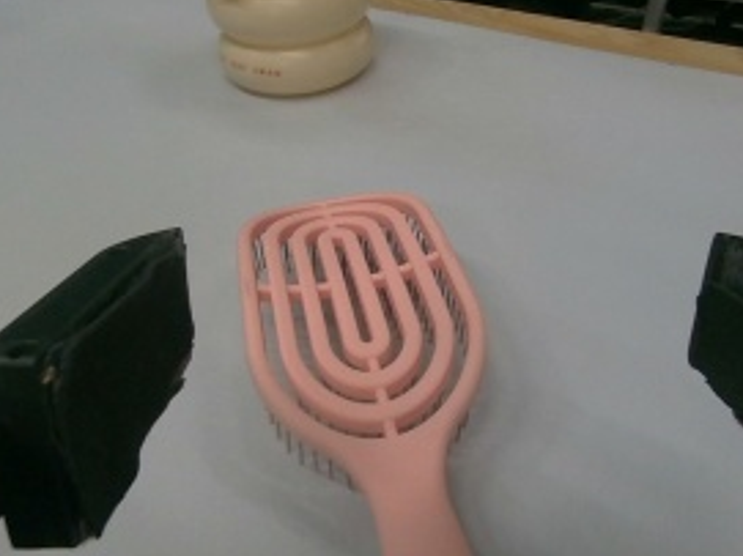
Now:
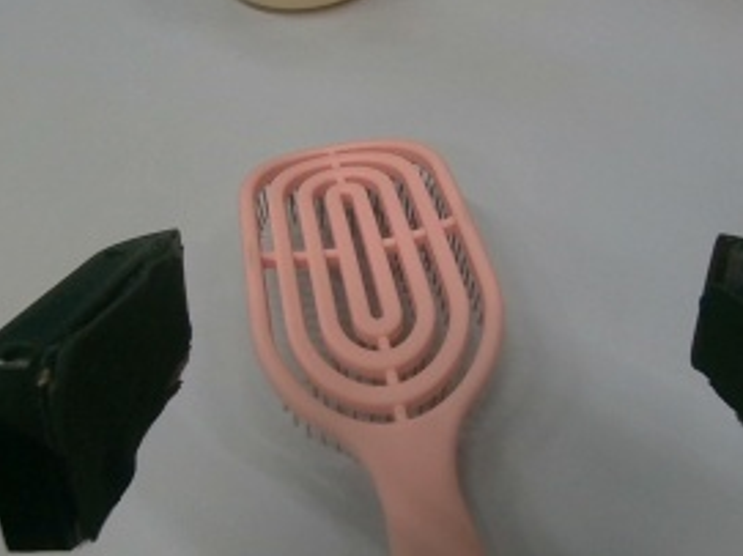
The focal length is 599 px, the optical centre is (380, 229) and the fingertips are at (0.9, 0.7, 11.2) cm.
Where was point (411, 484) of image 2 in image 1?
[402, 496]
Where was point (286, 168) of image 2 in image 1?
[281, 217]
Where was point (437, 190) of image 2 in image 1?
[423, 233]
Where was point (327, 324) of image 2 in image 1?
[319, 349]
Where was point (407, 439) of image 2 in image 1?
[396, 453]
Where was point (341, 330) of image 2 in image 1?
[333, 353]
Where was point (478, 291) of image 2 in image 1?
[463, 319]
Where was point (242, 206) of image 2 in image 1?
[240, 248]
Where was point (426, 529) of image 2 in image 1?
[417, 538]
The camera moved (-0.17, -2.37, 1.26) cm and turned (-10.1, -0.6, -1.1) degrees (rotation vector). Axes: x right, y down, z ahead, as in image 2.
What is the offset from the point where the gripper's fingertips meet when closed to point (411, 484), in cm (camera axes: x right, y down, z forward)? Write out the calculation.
Same point in image 1: (402, 496)
Lens distortion: small
With the camera's turn undone = (402, 496) rotated by (10.1, 0.6, 1.1) degrees = (403, 378)
Parallax in y = 378 - 484 = -106 px
Pixels from centre = 378 - 229 = 149 px
Depth = (focal length * move down - pixels from centre * move ahead) / parallax = (599 * (-2.37) - 149 * 1.26) / (-106) = (-1419.63 - 187.74) / (-106) = -1607.37 / (-106) = 15.2 cm
Right of the camera = (x - centre x) * depth / focal length = (411 - 380) * 15.2 / 599 = 0.8 cm
Down from the camera = (y - centre y) * depth / focal length = (484 - 229) * 15.2 / 599 = 6.5 cm
Offset = (right, down, depth) - fingertips = (0.8, 6.5, 15.2) - (0.9, 0.7, 11.2) = (-0.1, 5.8, 4.0) cm
If I closed now, would that point be between the fingertips? no
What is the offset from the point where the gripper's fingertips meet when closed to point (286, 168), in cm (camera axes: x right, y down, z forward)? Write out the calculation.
Same point in image 1: (281, 217)
Lens distortion: small
With the camera's turn undone = (281, 217) rotated by (10.1, 0.6, 1.1) degrees = (287, 108)
Parallax in y = 108 - 168 = -60 px
Pixels from centre = 108 - 229 = -121 px
Depth = (focal length * move down - pixels from centre * move ahead) / parallax = (599 * (-2.37) - (-121) * 1.26) / (-60) = (-1419.63 - (-152.46)) / (-60) = -1267.17 / (-60) = 21.1 cm
Right of the camera = (x - centre x) * depth / focal length = (286 - 380) * 21.1 / 599 = -3.3 cm
Down from the camera = (y - centre y) * depth / focal length = (168 - 229) * 21.1 / 599 = -2.1 cm
Offset = (right, down, depth) - fingertips = (-3.3, -2.1, 21.1) - (0.9, 0.7, 11.2) = (-4.2, -2.8, 9.9) cm
If I closed now, would that point be between the fingertips? no
